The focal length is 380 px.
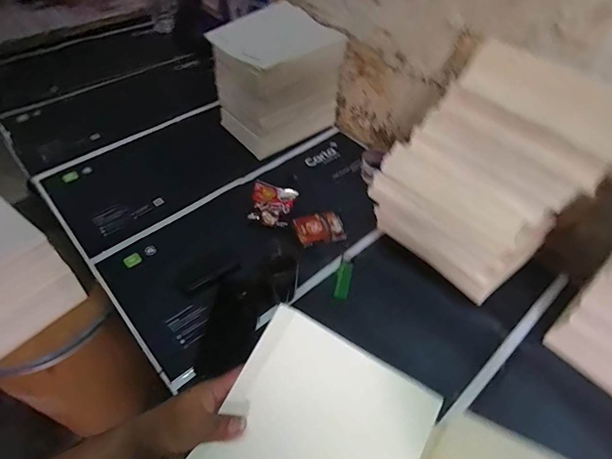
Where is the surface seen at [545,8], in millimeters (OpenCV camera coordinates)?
(323, -298, 501)

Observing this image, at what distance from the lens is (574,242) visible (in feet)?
1.98

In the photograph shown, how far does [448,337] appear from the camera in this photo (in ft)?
1.85

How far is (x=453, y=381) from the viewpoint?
532 mm

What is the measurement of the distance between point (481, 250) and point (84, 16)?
136.5 cm

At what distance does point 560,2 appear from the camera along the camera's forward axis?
487 mm

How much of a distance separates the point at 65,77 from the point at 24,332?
0.90m

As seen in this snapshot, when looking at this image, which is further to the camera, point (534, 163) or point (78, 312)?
point (78, 312)

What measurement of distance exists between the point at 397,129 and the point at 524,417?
1.837ft

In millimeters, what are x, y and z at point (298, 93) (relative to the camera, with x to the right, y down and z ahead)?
(-14, -279, 782)

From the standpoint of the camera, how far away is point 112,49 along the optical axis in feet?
4.23

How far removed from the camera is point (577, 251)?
1.977ft

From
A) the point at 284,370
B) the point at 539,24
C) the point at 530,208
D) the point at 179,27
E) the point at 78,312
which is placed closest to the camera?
the point at 284,370

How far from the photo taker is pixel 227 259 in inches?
25.58

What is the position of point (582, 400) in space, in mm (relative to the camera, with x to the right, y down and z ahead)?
(360, 223, 482)

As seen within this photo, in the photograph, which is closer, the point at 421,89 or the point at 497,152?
the point at 497,152

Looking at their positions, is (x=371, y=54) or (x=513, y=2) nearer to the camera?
(x=513, y=2)

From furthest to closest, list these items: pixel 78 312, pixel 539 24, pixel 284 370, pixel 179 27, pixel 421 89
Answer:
1. pixel 179 27
2. pixel 78 312
3. pixel 421 89
4. pixel 539 24
5. pixel 284 370

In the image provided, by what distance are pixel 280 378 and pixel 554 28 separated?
570mm

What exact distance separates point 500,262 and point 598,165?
0.16 m

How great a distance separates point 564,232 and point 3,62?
4.965ft

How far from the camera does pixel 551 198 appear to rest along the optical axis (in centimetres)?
44.9

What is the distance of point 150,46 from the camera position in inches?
50.21
